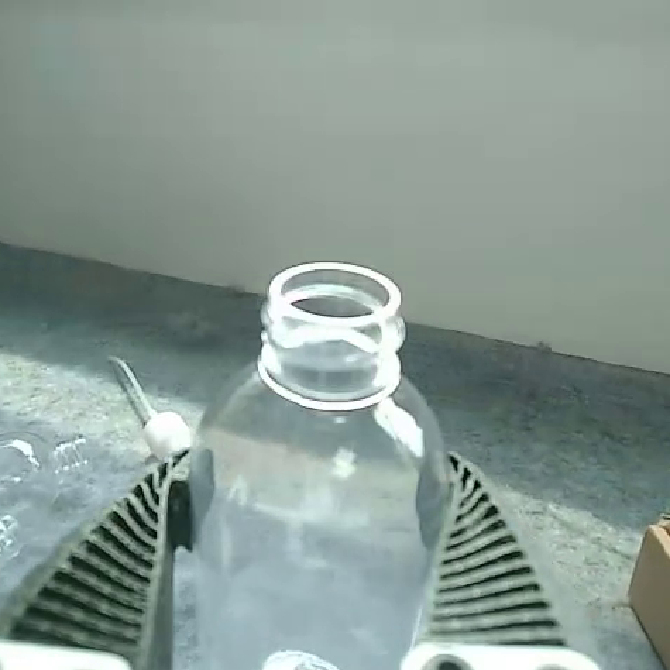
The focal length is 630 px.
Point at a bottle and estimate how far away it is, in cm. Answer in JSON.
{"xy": [323, 483], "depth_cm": 9.9}
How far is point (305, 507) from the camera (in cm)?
10.0
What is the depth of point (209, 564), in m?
0.11
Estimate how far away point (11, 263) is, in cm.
56.2
